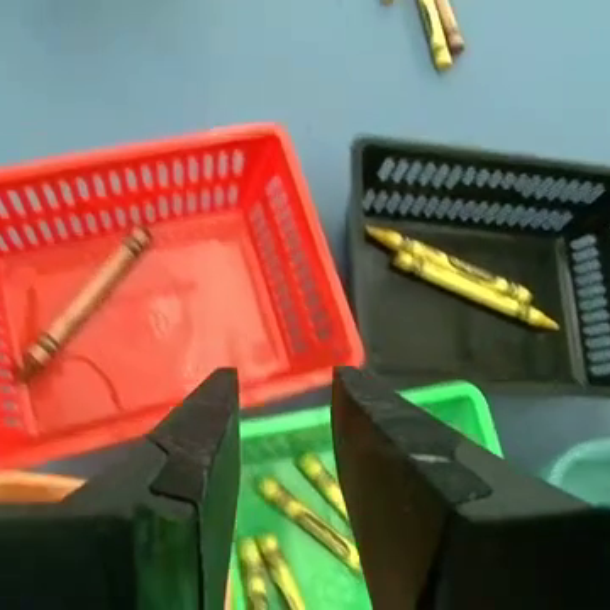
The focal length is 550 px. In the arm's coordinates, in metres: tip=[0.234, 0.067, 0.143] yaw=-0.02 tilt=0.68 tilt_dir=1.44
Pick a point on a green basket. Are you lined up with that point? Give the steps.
Green basket: pixel (280, 438)
Spot straight below the gripper: (228, 443)
Offset right in the picture ≈ 0.017 m
Offset up in the picture ≈ -0.001 m
Picture right, in the arm's axes = (cos(yaw), sin(yaw)) = (cos(-0.02), sin(-0.02)) = (1.000, -0.020)
Picture up, in the arm's axes = (-sin(yaw), cos(yaw)) = (0.020, 1.000)
Move = offset right × picture right + offset up × picture up = 0.017 × (1.000, -0.020) + (-0.001) × (0.020, 1.000) = (0.017, -0.001) m
Target = tip + move = (0.234, 0.067) + (0.017, -0.001) = (0.251, 0.066) m
Distance to move = √(0.017² + (-0.001)²) = 0.017 m
Lined up (within 0.02 m)? 0.017 < 0.02, so yes
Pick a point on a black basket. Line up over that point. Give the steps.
Black basket: pixel (554, 222)
Spot straight below the gripper: (228, 443)
Offset right in the picture ≈ 0.173 m
Offset up in the picture ≈ 0.114 m
Picture right, in the arm's axes = (cos(yaw), sin(yaw)) = (cos(-0.02), sin(-0.02)) = (1.000, -0.020)
Picture up, in the arm's axes = (-sin(yaw), cos(yaw)) = (0.020, 1.000)
Move = offset right × picture right + offset up × picture up = 0.173 × (1.000, -0.020) + 0.114 × (0.020, 1.000) = (0.175, 0.111) m
Target = tip + move = (0.234, 0.067) + (0.175, 0.111) = (0.409, 0.178) m
Distance to move = √(0.175² + 0.111²) = 0.207 m
Lined up before moving (within 0.02 m)? 0.207 ≥ 0.02, so no
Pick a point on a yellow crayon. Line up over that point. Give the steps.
Yellow crayon: pixel (409, 263)
Spot straight below the gripper: (228, 443)
Offset right in the picture ≈ 0.092 m
Offset up in the picture ≈ 0.090 m
Picture right, in the arm's axes = (cos(yaw), sin(yaw)) = (cos(-0.02), sin(-0.02)) = (1.000, -0.020)
Picture up, in the arm's axes = (-sin(yaw), cos(yaw)) = (0.020, 1.000)
Move = offset right × picture right + offset up × picture up = 0.092 × (1.000, -0.020) + 0.090 × (0.020, 1.000) = (0.094, 0.088) m
Target = tip + move = (0.234, 0.067) + (0.094, 0.088) = (0.328, 0.155) m
Distance to move = √(0.094² + 0.088²) = 0.129 m
Lined up before moving (within 0.02 m)? 0.129 ≥ 0.02, so no
